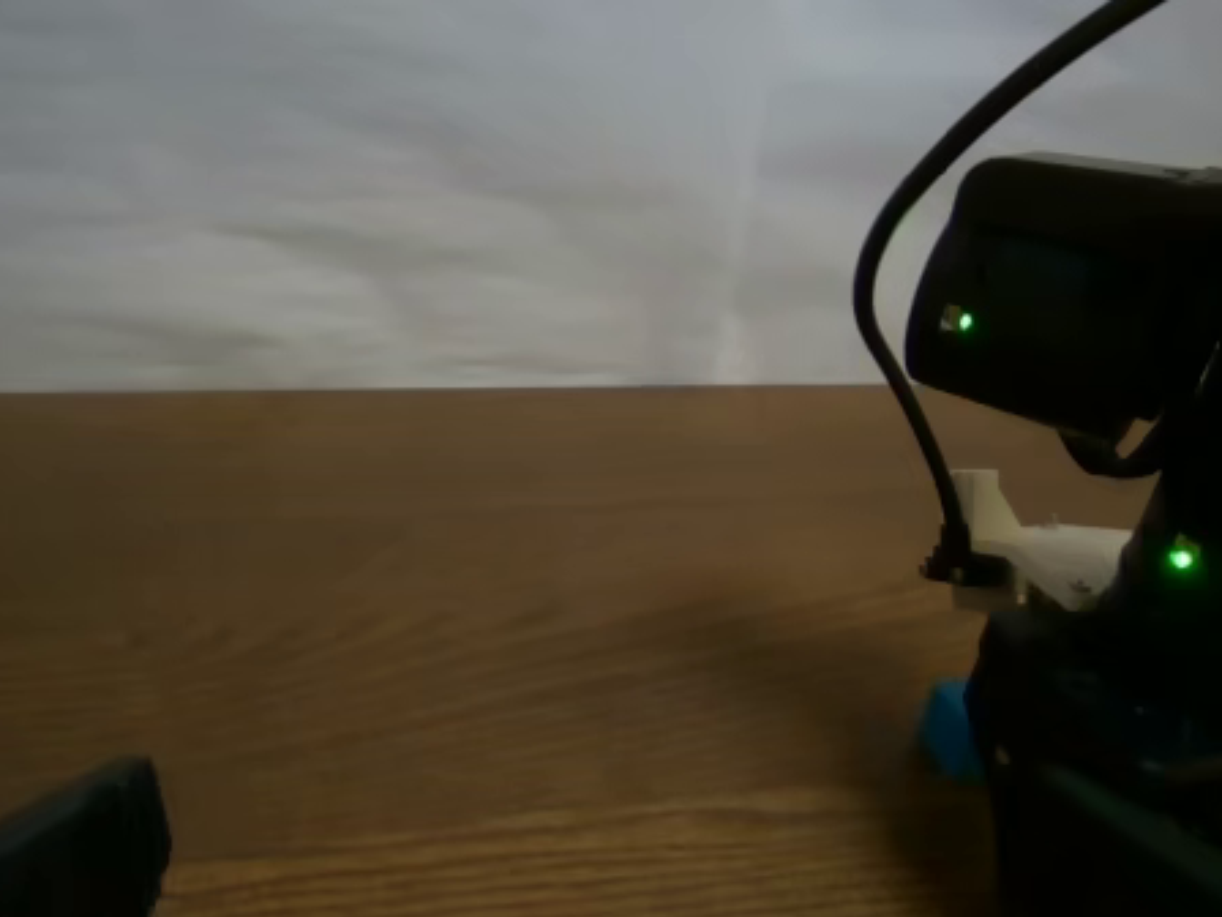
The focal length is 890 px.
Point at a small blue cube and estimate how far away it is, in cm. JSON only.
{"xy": [945, 732], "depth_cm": 35.2}
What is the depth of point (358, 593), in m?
0.420
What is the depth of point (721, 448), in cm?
58.5
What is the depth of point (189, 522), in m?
0.459
